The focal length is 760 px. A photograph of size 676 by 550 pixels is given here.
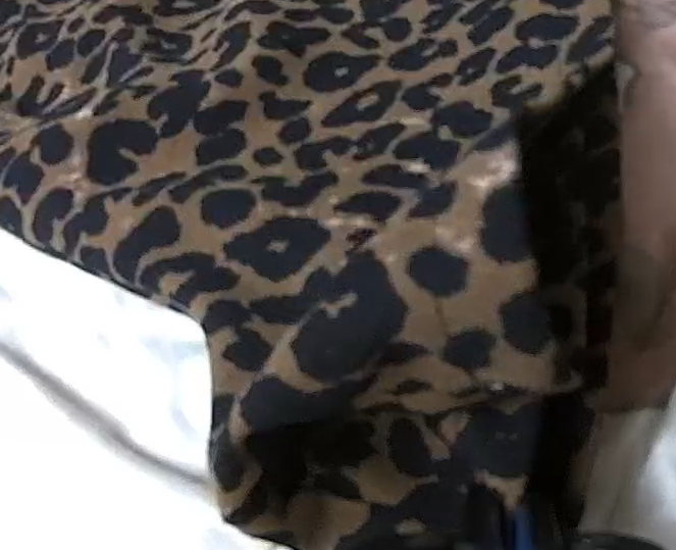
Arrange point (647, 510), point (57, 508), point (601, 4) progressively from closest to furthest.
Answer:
point (647, 510)
point (57, 508)
point (601, 4)

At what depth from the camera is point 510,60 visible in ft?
0.832

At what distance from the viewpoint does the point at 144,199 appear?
237mm

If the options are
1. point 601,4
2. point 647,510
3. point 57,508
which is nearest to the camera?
point 647,510

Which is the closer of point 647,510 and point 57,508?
point 647,510

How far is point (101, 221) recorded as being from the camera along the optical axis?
240 millimetres

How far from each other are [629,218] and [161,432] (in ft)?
0.494

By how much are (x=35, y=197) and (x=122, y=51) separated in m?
0.091

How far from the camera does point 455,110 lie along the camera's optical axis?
0.245 m

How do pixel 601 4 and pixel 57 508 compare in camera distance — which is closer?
pixel 57 508

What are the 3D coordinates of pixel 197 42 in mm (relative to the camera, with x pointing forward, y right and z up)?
(318, -64, 101)

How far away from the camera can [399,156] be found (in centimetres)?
23.9

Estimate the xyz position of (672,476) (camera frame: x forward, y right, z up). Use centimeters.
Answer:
(16.1, 7.7, -4.7)

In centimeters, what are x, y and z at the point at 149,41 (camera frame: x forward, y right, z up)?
(32.0, -8.7, 10.3)

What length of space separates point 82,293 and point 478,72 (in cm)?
15.9

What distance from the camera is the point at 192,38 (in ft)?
1.051

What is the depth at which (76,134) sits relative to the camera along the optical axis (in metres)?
0.265

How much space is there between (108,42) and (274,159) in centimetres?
12.8

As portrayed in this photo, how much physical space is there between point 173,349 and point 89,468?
46mm

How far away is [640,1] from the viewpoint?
27.4 cm

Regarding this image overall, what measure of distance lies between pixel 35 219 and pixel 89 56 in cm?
10.4

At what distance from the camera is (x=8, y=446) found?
22.8 centimetres
